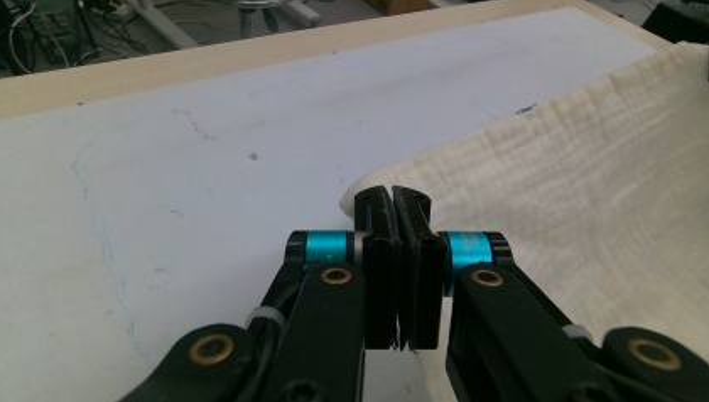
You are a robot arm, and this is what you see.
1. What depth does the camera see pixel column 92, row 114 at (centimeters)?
23.8
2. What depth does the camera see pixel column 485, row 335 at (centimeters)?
6.0
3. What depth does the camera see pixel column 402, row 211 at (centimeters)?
9.6
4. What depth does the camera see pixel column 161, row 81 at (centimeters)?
27.3
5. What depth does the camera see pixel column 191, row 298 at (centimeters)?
17.1
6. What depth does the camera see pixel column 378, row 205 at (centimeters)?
9.9
